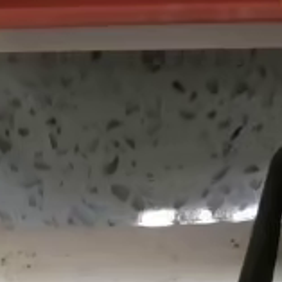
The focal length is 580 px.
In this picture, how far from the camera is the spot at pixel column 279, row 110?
5.5 inches.
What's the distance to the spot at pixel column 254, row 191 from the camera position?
5.7 inches.
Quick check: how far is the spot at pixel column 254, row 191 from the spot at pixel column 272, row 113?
0.8 inches.
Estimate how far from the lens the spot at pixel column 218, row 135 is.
5.6 inches.
